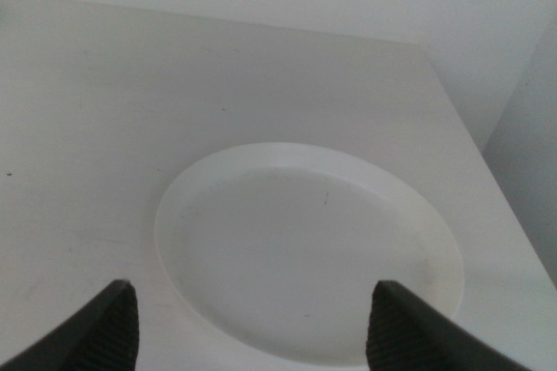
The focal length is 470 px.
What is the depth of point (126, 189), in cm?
33.4
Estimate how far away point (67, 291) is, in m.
0.26
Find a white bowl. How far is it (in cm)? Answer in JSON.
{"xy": [310, 255], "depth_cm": 29.9}
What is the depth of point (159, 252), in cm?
27.5
